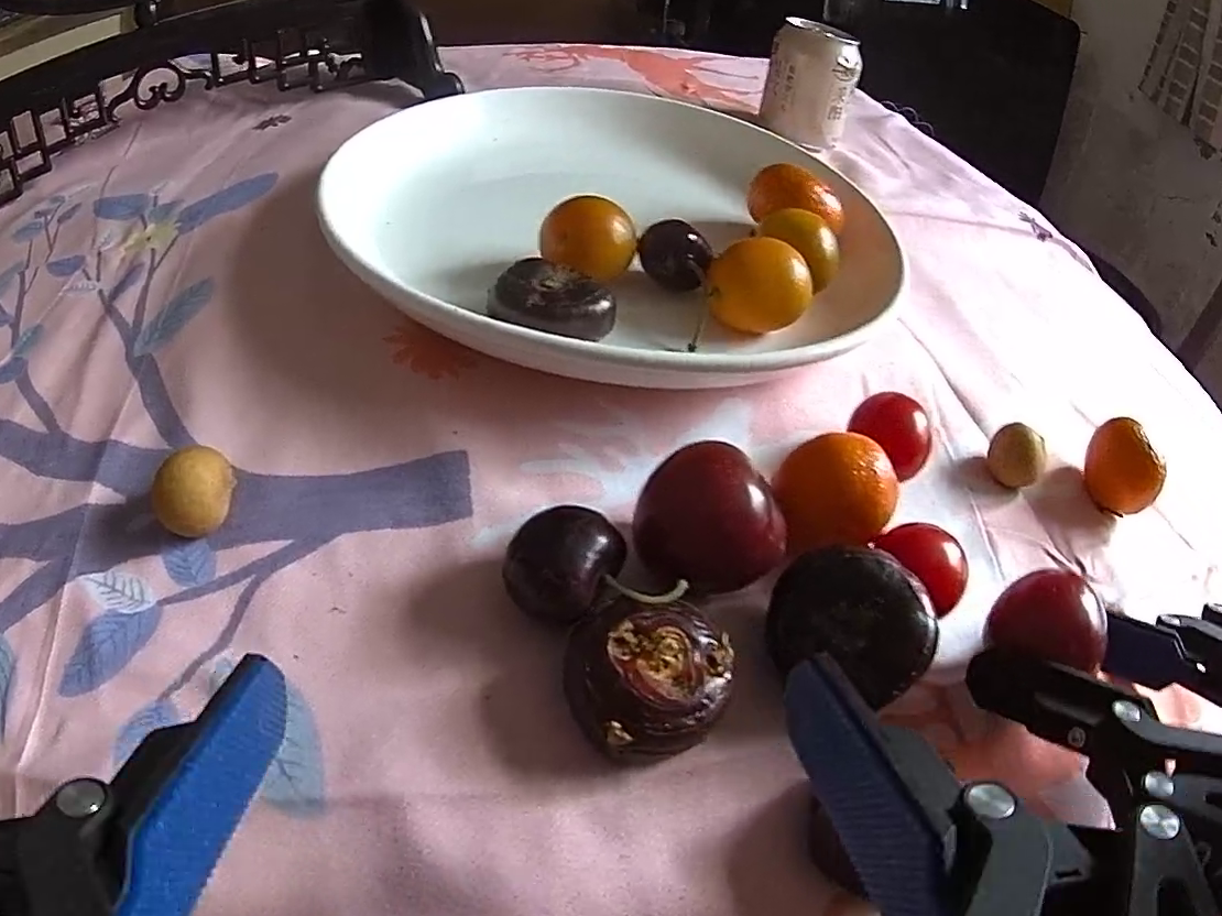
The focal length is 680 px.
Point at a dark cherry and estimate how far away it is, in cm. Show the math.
Pixel: (560, 556)
Endpoints: (522, 608), (598, 514)
Apparent size = √((598 − 522)² + (608 − 514)²) = 121 px
Actual size ≈ 2.9 cm
Distance from the camera = focal length × actual size ÷ apparent size = 680 × 2.9 ÷ 121 = 16.3 cm
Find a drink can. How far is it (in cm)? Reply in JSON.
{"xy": [817, 65], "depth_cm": 36.7}
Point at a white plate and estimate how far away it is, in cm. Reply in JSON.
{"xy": [437, 194], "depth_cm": 30.1}
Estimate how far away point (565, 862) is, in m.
0.13
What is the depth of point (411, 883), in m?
0.12
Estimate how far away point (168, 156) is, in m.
0.36
